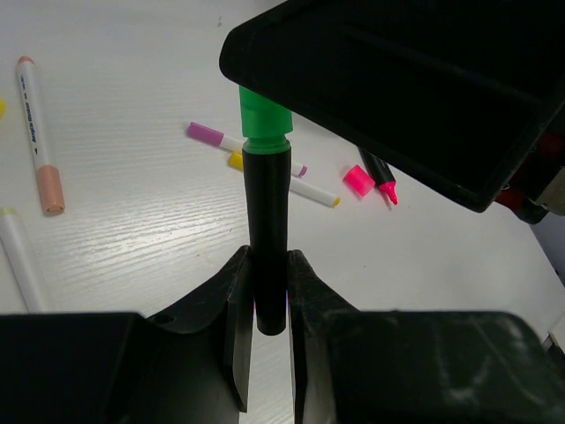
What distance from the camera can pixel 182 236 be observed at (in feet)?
0.886

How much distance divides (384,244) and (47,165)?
1.045 ft

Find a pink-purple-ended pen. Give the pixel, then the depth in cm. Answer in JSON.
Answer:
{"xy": [221, 139], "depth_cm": 31.5}

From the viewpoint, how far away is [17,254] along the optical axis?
0.208 metres

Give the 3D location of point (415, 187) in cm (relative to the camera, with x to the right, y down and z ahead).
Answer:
(17.3, -3.9, 45.7)

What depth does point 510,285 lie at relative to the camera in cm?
48.5

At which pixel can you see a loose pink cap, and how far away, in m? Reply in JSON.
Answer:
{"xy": [357, 180], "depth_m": 0.387}

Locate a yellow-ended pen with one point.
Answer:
[296,183]

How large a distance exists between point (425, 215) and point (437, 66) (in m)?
0.400

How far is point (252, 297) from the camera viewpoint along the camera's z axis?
0.298ft

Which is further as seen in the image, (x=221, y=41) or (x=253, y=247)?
(x=221, y=41)

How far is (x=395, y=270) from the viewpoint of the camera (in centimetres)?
37.8

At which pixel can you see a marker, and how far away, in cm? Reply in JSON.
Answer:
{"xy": [267, 212], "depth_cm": 11.5}

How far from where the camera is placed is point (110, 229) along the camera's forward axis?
0.245 m

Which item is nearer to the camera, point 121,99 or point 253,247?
point 253,247

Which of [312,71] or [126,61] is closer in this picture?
[312,71]

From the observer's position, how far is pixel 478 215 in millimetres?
514

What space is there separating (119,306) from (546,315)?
0.574m

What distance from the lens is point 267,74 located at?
0.299 ft

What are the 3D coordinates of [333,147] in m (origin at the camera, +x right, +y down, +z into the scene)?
(0.056, -0.080, 0.402)

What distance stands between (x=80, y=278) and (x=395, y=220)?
0.326 metres
